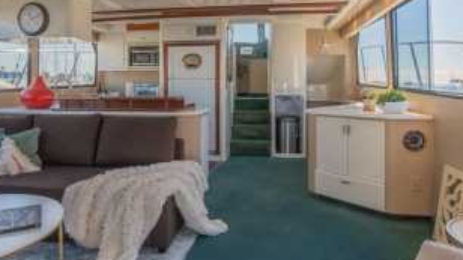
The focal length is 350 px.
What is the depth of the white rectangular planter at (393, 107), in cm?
360.4
